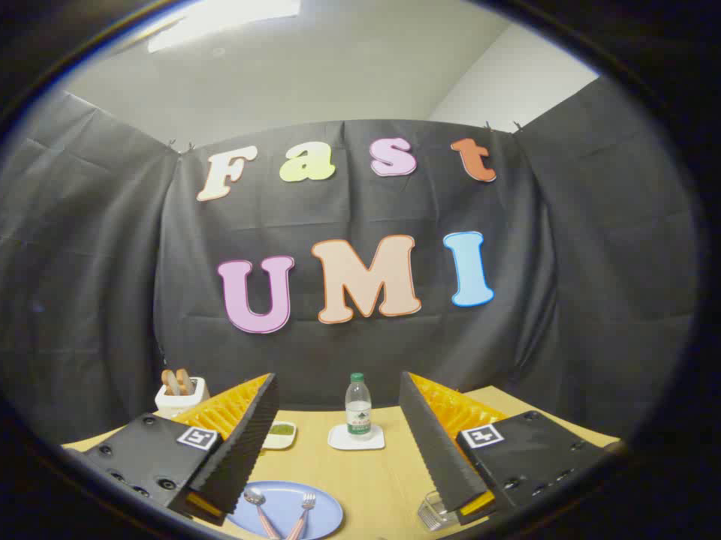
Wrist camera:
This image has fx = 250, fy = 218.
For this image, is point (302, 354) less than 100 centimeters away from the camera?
yes
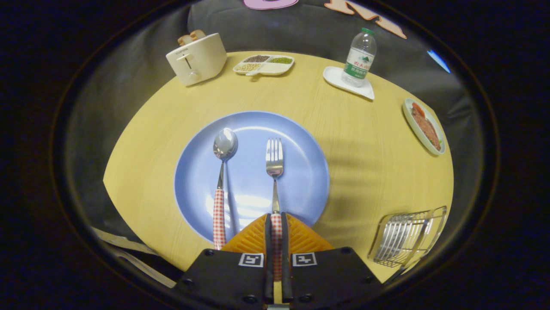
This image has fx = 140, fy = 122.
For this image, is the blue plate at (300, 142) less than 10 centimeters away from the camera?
no
